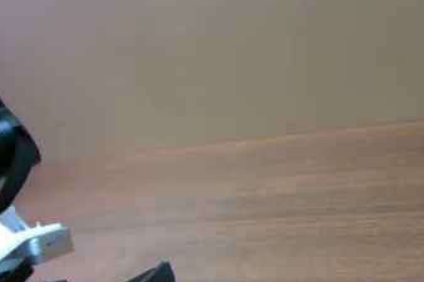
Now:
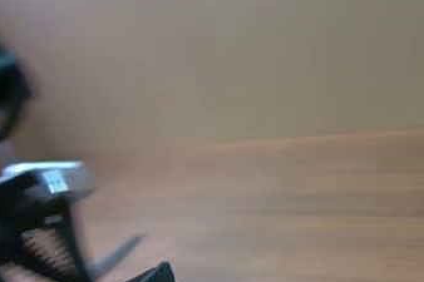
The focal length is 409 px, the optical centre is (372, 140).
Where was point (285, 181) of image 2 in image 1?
[239, 185]
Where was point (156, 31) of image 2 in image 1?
[94, 35]
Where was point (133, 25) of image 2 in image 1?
[68, 29]
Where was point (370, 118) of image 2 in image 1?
[325, 117]
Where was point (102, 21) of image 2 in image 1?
[32, 26]
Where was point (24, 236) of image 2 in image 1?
moved
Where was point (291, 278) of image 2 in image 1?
out of view
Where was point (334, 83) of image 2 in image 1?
[286, 83]
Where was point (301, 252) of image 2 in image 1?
[256, 256]
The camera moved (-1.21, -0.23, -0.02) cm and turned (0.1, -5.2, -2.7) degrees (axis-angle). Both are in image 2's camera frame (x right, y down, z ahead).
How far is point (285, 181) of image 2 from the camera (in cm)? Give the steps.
Same point in image 1: (239, 185)
Lens distortion: small
Without the rotation = (239, 185) rotated by (-0.1, 5.2, 2.7) degrees = (277, 179)
Disparity in x = 277 - 285 = -8 px, too small to triangulate
Estimated depth ≈ 57.0 cm
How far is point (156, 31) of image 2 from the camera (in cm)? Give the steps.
Same point in image 1: (94, 35)
Lens distortion: small
Without the rotation = (94, 35) rotated by (-0.1, 5.2, 2.7) degrees = (150, 30)
Disparity in x = 150 - 156 = -6 px, too small to triangulate
Estimated depth ≈ 69.9 cm
